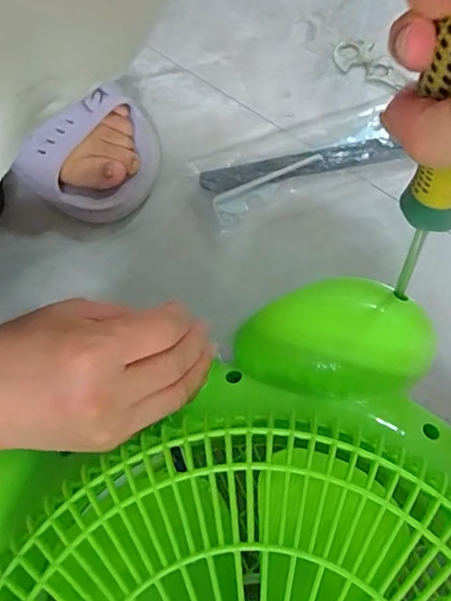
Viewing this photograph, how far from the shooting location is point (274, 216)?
1.411 ft

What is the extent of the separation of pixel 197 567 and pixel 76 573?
0.166 ft

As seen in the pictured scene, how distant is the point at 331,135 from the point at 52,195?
0.23 m

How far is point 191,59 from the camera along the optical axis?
485 mm

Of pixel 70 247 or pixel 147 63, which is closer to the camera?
pixel 70 247

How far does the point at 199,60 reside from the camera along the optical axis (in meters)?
0.48

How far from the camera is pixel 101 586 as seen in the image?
215mm

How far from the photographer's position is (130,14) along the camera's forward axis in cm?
14.4

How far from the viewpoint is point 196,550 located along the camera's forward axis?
0.22 meters

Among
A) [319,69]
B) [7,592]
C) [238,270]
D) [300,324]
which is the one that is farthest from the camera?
[319,69]

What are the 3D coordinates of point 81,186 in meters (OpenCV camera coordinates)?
(-0.117, -0.093, 0.429)

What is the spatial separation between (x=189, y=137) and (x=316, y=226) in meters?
0.14

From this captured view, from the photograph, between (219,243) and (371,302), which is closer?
(371,302)

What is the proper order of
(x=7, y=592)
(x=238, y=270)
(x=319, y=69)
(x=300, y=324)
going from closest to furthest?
(x=7, y=592), (x=300, y=324), (x=238, y=270), (x=319, y=69)

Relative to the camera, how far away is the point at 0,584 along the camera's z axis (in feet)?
0.72

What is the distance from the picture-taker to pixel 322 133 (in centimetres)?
44.2

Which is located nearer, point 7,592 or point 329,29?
point 7,592

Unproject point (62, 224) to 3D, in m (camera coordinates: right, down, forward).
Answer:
(-0.135, -0.063, 0.439)

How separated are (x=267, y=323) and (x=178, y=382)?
0.08 m

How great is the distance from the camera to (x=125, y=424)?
0.23 m

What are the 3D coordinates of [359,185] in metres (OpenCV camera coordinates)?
(0.111, -0.096, 0.435)

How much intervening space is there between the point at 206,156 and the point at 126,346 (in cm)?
26.8

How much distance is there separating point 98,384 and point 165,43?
0.39 metres
